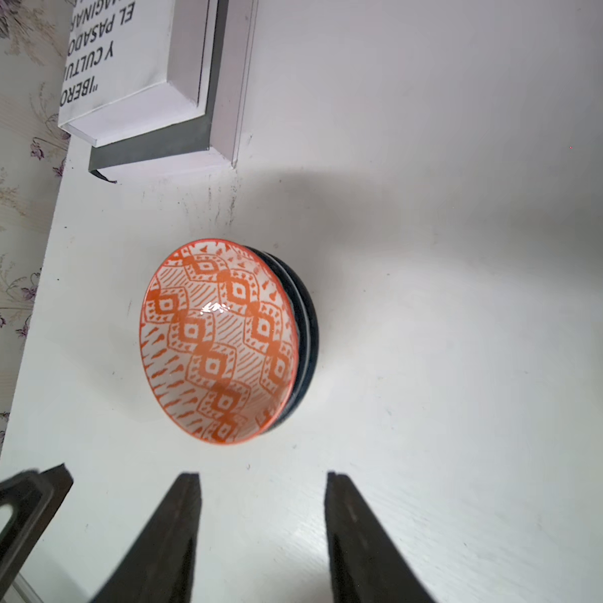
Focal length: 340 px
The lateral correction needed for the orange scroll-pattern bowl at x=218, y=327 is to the left.
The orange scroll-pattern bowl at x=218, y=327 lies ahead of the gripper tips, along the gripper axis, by 6 inches.
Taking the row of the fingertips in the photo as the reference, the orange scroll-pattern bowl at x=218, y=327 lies above it.
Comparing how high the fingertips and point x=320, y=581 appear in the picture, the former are higher.
